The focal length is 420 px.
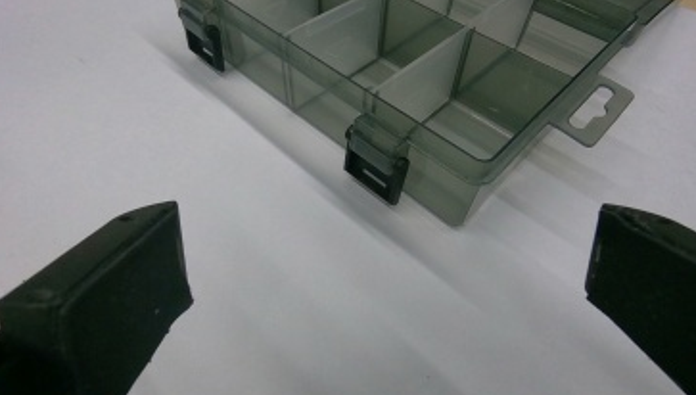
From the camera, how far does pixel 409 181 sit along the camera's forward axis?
16.4 cm

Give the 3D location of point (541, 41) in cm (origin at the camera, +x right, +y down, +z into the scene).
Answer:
(10.8, -8.7, 22.8)

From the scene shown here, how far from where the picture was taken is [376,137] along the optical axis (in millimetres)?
151

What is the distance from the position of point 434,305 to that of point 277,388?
0.06 m

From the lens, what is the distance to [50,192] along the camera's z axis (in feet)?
0.56

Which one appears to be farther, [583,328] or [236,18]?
[236,18]

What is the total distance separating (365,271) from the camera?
154mm

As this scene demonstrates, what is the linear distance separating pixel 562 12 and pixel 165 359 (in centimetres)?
23.5

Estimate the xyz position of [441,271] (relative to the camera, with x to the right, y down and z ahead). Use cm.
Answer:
(3.5, 2.7, 15.5)

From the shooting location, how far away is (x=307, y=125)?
19.8 centimetres

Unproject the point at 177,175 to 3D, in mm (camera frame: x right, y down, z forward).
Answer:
(-73, -9, 178)

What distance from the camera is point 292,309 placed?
5.71 inches

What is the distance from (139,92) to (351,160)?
121mm

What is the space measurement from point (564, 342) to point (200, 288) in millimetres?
127

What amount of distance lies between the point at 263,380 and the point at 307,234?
0.05 metres

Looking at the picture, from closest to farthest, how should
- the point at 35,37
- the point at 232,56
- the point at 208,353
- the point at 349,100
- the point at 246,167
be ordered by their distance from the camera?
the point at 208,353, the point at 349,100, the point at 246,167, the point at 232,56, the point at 35,37

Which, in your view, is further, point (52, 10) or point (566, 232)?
point (52, 10)

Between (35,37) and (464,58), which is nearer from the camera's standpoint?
(464,58)

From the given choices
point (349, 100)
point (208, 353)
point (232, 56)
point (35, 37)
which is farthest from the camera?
point (35, 37)

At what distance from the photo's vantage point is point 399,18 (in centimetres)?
20.2

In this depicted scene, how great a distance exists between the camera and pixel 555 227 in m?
0.17

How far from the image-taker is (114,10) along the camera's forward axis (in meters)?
0.25

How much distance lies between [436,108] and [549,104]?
6.2 centimetres
